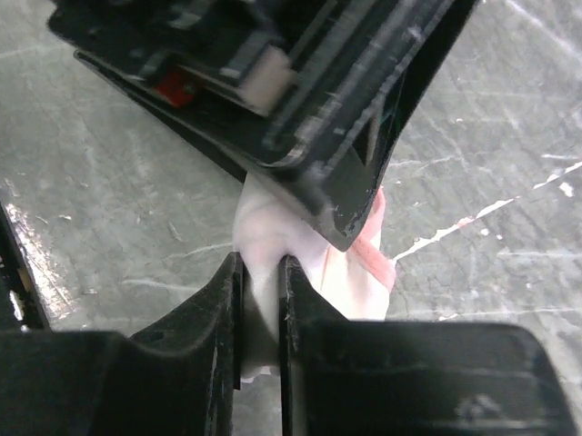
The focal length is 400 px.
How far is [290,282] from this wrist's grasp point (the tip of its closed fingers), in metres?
0.037

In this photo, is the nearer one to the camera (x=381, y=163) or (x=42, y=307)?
(x=381, y=163)

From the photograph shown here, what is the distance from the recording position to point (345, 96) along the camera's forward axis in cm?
6.4

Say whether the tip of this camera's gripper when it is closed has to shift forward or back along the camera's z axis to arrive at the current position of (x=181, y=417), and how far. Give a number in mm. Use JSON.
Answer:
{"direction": "back", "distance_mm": 92}

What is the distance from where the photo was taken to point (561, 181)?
0.217m

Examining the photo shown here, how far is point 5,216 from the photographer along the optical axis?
14.8 cm

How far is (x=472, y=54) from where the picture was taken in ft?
0.701

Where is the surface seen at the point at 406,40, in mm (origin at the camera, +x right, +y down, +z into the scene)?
(20, -31, 69)

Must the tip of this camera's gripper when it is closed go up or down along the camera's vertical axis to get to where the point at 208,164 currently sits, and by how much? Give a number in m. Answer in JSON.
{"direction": "up", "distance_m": 0.041}

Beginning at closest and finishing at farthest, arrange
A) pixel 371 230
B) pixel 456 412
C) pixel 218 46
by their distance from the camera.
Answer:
pixel 456 412, pixel 218 46, pixel 371 230

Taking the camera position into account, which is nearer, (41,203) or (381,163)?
(381,163)

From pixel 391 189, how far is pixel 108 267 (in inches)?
5.11

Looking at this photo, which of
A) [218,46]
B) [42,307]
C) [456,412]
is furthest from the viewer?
[42,307]

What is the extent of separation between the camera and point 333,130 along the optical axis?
0.216 ft

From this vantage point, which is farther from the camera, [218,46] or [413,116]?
[413,116]

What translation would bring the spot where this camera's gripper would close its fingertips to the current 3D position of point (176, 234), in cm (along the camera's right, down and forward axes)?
(-3.8, -1.1, 1.3)

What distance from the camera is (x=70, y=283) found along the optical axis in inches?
5.91

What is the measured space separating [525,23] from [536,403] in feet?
0.853

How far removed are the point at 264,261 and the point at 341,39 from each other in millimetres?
89

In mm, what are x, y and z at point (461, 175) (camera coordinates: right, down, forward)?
(86, -21, 201)

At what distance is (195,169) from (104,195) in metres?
0.038

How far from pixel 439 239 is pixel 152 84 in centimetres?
16.1

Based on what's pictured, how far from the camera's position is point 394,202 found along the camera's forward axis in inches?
7.46

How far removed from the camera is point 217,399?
0.073 meters

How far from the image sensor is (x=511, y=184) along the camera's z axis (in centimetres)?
20.8

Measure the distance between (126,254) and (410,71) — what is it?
12.3 centimetres

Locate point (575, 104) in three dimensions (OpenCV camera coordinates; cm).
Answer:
(16.3, -6.6, 22.7)
